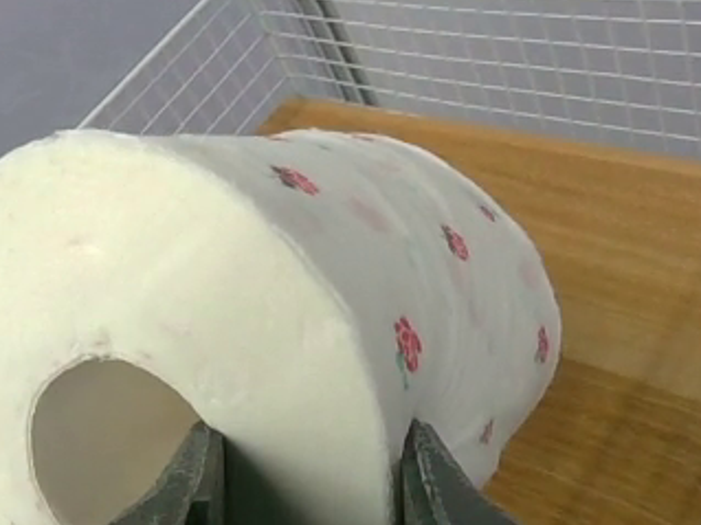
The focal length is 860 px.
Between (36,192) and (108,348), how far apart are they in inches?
1.07

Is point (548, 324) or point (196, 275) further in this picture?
point (548, 324)

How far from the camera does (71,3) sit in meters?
0.751

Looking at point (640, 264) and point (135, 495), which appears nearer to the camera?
point (135, 495)

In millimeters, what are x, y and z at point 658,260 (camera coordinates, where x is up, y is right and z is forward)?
(0, 103, 292)

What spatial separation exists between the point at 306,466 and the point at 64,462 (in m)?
0.052

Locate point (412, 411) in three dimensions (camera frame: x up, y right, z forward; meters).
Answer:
(-0.024, 0.010, 0.135)

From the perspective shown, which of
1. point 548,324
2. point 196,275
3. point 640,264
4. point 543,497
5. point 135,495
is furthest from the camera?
point 640,264

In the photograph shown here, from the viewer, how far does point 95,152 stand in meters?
0.131

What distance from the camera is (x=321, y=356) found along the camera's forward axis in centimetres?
12.2

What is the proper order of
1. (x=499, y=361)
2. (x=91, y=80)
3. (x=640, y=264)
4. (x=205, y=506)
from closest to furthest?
(x=205, y=506) → (x=499, y=361) → (x=640, y=264) → (x=91, y=80)

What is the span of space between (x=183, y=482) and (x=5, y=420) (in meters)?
0.053

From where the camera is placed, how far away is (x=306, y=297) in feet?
0.399

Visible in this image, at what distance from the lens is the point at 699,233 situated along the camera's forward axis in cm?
29.3

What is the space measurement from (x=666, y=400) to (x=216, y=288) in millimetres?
177

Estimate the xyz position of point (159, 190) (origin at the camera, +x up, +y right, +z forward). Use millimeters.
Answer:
(11, -28, 127)

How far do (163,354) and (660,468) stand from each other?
167 millimetres

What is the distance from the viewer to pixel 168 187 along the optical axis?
12.7 cm

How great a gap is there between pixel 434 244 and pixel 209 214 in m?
0.054

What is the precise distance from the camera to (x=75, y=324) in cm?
13.7

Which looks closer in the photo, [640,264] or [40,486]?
[40,486]

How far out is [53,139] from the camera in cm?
13.4

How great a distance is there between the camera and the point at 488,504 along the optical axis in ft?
0.334
